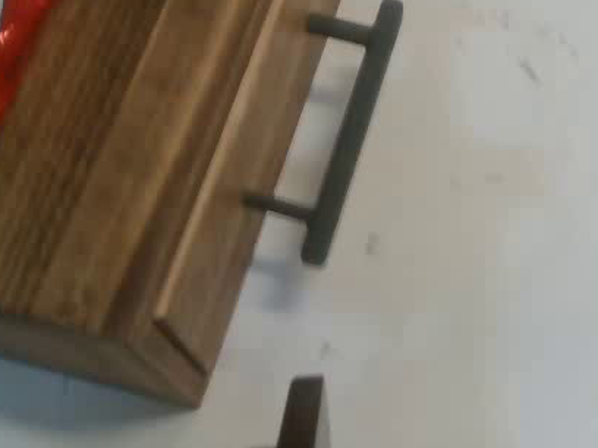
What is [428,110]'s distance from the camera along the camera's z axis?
1.942 ft

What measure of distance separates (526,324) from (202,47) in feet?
0.808

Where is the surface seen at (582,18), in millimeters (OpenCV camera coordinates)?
(197, -143, 610)

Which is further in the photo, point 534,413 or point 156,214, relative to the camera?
point 534,413

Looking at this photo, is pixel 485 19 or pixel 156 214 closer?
pixel 156 214

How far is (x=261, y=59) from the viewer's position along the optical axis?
47.4 centimetres

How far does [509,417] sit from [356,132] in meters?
0.187

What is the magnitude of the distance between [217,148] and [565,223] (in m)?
0.232

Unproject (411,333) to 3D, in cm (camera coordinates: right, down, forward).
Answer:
(6.7, 6.6, 52.8)

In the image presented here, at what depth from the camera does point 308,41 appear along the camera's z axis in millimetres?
565

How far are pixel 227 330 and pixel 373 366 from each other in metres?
0.091

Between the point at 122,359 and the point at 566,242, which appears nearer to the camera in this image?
the point at 122,359

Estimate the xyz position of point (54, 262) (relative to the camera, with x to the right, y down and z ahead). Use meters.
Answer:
(-0.113, 0.018, 0.424)

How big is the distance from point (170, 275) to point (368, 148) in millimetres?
202

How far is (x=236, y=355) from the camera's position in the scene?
53.3 cm

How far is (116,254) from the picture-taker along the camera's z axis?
1.390ft

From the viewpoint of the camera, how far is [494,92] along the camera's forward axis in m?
0.593

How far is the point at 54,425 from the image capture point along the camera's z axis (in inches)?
20.70

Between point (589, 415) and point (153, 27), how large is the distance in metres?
0.322

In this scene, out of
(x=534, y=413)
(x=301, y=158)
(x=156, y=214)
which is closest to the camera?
(x=156, y=214)

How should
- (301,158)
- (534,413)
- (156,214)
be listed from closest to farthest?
(156,214) → (534,413) → (301,158)

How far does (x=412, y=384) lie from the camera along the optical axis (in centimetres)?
51.5

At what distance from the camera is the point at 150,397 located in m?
0.524
